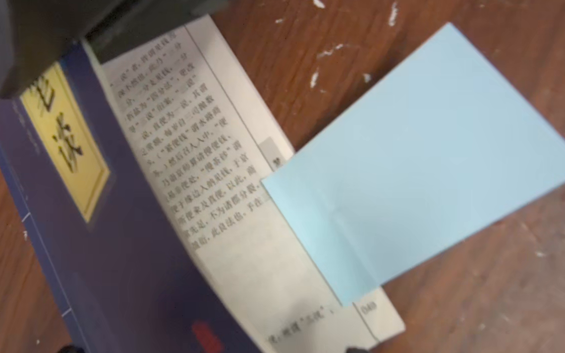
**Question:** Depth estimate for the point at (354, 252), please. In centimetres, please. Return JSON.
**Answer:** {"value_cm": 13.7}

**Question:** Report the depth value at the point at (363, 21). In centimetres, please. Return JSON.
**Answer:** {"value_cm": 13.8}

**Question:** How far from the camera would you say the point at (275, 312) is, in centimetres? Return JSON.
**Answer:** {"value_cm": 14.1}

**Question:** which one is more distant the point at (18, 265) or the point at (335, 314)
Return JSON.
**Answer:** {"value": "point at (18, 265)"}

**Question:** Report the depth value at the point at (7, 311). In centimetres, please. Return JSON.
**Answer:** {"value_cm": 17.0}

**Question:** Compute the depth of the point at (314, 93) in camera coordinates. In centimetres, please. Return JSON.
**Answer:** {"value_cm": 14.1}

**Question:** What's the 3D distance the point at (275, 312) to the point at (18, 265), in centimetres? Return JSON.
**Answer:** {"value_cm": 14.8}

